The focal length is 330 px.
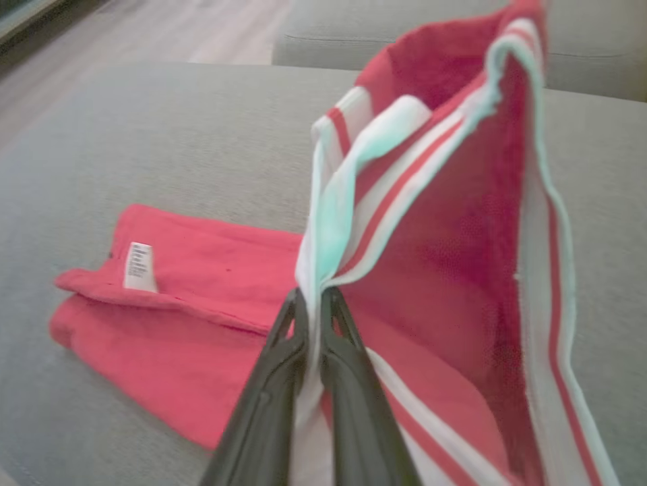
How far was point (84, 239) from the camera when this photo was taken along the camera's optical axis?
301 mm

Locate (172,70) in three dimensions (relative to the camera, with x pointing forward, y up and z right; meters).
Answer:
(0.498, 0.254, -0.224)

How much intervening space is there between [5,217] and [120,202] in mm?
161

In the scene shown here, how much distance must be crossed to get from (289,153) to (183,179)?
0.106m

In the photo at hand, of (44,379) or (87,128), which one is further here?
(87,128)

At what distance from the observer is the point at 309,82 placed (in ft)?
1.324

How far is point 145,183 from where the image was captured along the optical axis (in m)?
0.330

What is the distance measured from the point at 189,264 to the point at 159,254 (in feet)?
0.101

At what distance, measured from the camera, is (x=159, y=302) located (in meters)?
0.220

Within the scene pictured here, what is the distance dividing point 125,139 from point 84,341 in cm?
26.3

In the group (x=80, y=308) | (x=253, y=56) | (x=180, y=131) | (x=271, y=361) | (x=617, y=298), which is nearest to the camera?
(x=271, y=361)

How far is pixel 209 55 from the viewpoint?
1368 millimetres

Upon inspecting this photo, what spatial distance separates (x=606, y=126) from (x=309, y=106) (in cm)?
26.9

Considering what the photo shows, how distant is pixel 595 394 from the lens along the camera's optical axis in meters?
0.167

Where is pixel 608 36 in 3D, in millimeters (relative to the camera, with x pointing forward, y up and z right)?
(434, 261, 360)

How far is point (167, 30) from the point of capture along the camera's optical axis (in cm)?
162.8

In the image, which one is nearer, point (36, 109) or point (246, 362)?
point (246, 362)

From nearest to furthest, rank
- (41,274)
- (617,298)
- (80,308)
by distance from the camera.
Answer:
1. (617,298)
2. (80,308)
3. (41,274)

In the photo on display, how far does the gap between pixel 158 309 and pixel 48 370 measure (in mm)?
113

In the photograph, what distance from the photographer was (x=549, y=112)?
0.310 metres

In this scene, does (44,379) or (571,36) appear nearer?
(44,379)

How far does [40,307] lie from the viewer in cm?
27.1

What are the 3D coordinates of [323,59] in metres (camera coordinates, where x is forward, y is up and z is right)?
(0.556, 0.293, 0.000)
